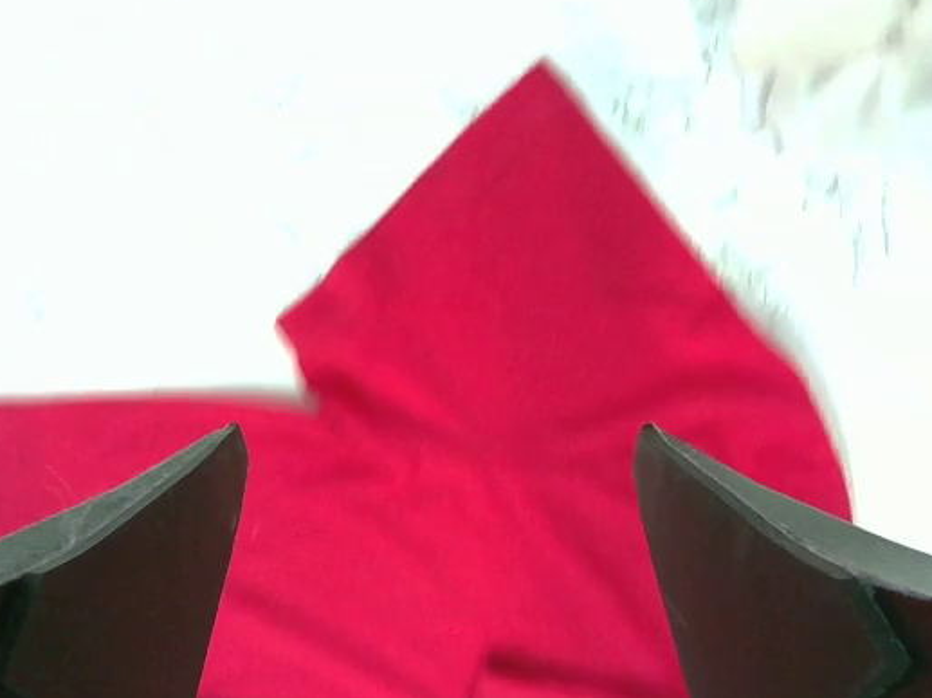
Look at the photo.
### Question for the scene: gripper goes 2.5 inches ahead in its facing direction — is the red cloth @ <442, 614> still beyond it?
No

